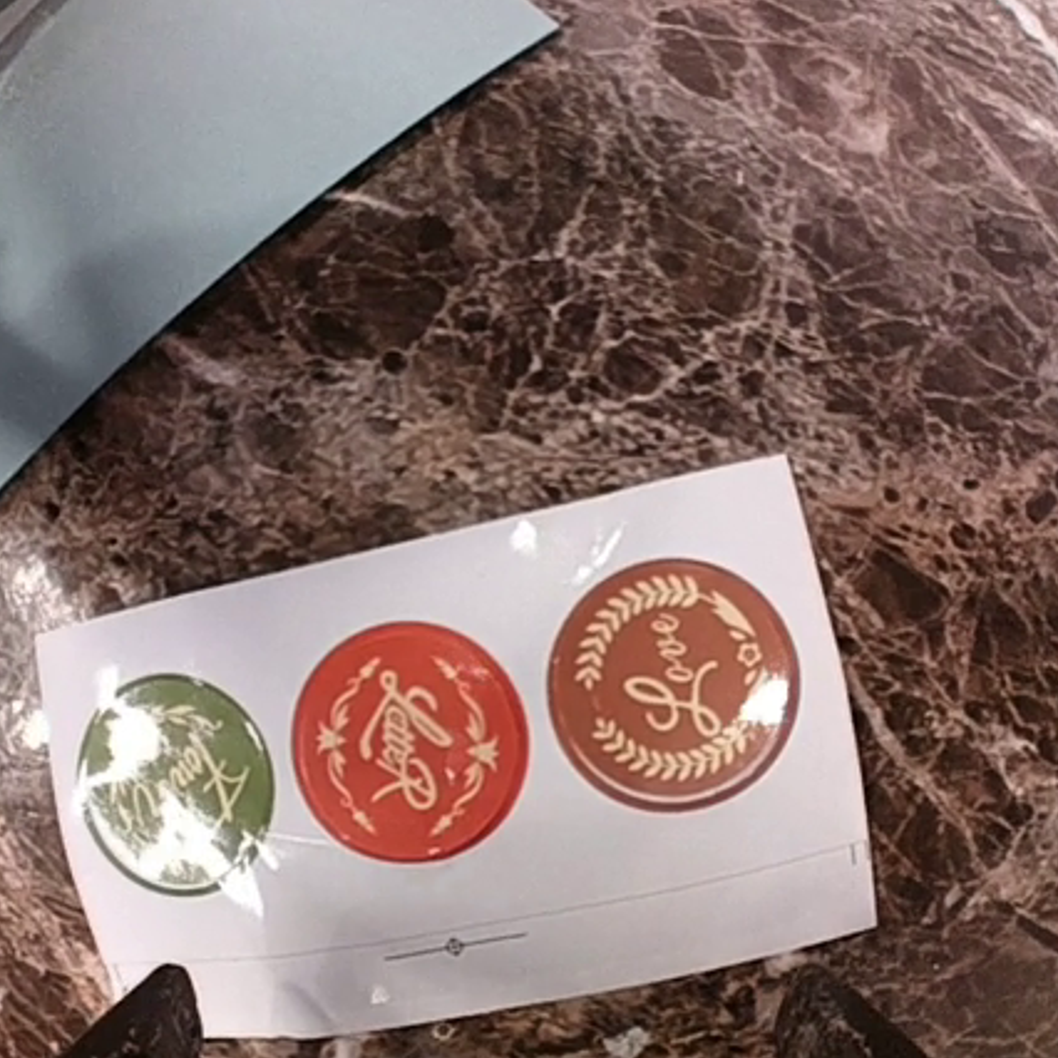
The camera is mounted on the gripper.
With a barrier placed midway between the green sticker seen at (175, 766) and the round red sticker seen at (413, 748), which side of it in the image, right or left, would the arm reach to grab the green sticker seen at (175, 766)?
left

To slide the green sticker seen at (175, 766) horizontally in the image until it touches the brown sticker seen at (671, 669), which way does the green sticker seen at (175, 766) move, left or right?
right

